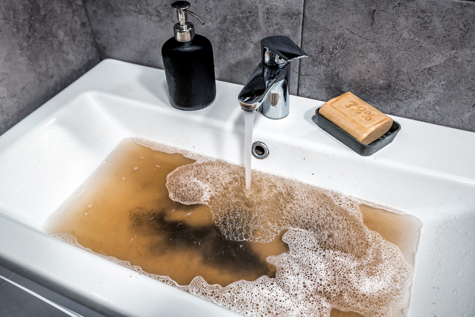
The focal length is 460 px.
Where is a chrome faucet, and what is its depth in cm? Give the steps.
Pixel: (271, 78)
Opposite edges: (262, 113), (286, 36)
Apparent span = √((286 − 262)² + (113 − 36)²) = 81 px
Real span ≈ 11.3 cm
Distance = focal length × real span ÷ apparent span = 460 × 11.3 ÷ 81 = 64.2 cm
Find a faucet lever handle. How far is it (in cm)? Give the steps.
Pixel: (280, 50)
Opposite edges: (260, 49), (306, 53)
Apparent span = √((306 − 260)² + (53 − 49)²) = 46 px
Real span ≈ 6.2 cm
Distance = focal length × real span ÷ apparent span = 460 × 6.2 ÷ 46 = 62.0 cm
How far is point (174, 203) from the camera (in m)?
0.718
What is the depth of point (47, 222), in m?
0.696
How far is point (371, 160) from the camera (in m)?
0.672
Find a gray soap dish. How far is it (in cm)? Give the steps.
Pixel: (354, 141)
Opposite edges: (317, 124), (391, 142)
Apparent span = √((391 − 317)² + (142 − 124)²) = 76 px
Real span ≈ 11.2 cm
Distance = focal length × real span ÷ apparent span = 460 × 11.2 ÷ 76 = 67.8 cm
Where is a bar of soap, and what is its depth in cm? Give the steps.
Pixel: (356, 117)
Opposite edges: (324, 104), (386, 131)
Apparent span = √((386 − 324)² + (131 − 104)²) = 68 px
Real span ≈ 10.0 cm
Distance = focal length × real span ÷ apparent span = 460 × 10.0 ÷ 68 = 67.6 cm
